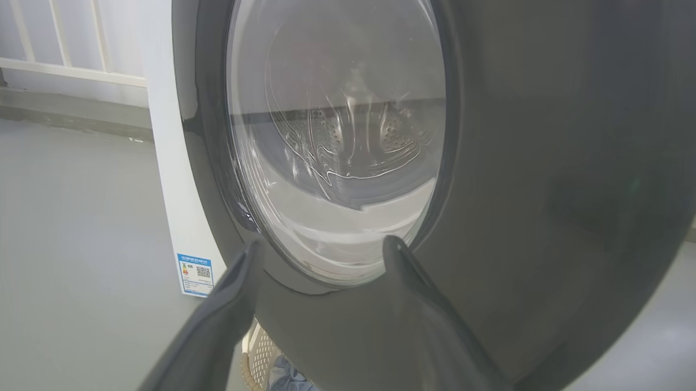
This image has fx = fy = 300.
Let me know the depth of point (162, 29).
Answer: Close to 37.4 centimetres.
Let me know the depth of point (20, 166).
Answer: Close to 95.6 centimetres.
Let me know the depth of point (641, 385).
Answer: Close to 62.9 centimetres.
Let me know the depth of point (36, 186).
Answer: Close to 87.4 centimetres.
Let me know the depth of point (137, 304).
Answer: Close to 58.5 centimetres.
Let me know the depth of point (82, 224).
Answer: Close to 76.8 centimetres.
